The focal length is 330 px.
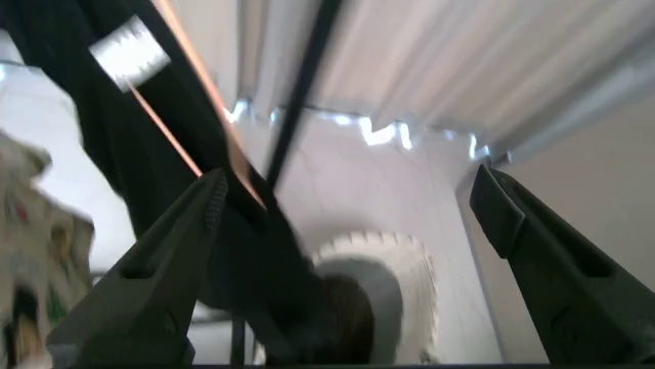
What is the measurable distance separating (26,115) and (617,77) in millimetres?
1952

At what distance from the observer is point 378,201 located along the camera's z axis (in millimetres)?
1336

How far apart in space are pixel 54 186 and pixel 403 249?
3.499ft

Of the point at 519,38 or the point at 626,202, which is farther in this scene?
the point at 519,38

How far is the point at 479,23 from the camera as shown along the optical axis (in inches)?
40.35

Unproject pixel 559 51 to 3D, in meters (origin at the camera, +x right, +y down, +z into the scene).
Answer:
(0.825, -0.461, 1.144)

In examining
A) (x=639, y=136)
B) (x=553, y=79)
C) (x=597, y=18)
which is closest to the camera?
(x=639, y=136)

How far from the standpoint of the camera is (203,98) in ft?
0.622

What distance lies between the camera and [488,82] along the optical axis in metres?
1.278

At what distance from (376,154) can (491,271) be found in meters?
0.644

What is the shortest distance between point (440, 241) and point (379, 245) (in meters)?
0.630

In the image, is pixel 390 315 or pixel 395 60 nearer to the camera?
pixel 390 315

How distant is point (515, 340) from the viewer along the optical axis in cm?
115.1

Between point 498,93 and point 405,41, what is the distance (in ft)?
1.724

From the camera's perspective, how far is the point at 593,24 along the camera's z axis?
3.414 ft

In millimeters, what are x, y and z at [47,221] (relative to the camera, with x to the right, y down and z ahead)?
(-305, 42, 365)

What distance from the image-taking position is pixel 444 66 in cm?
119.0

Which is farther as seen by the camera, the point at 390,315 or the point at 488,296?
the point at 488,296

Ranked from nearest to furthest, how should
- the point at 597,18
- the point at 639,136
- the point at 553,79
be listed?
the point at 639,136
the point at 597,18
the point at 553,79

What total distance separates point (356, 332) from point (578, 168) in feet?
2.774

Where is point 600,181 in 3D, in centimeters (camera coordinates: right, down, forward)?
(81.0, -0.7, 95.6)

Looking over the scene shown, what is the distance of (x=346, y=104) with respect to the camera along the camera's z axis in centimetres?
140.2

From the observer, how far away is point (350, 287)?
1017 millimetres
